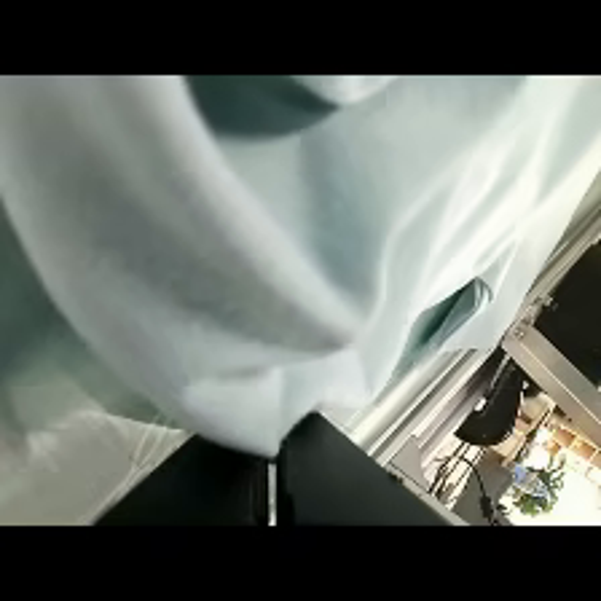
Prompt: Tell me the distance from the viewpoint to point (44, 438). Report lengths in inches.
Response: 5.8 inches

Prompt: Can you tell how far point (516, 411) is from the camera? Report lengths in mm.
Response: 595 millimeters

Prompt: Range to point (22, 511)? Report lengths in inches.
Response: 6.1 inches

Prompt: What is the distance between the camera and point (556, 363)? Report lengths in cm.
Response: 49.4 centimeters

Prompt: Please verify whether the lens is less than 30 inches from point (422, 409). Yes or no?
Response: yes

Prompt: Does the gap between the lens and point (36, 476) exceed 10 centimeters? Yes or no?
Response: yes

